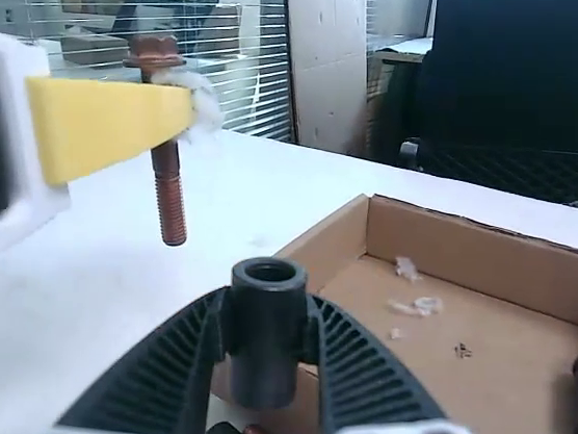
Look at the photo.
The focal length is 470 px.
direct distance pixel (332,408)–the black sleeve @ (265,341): 0.038 m.
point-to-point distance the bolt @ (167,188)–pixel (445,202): 0.311 m.
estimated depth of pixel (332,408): 0.087 m.
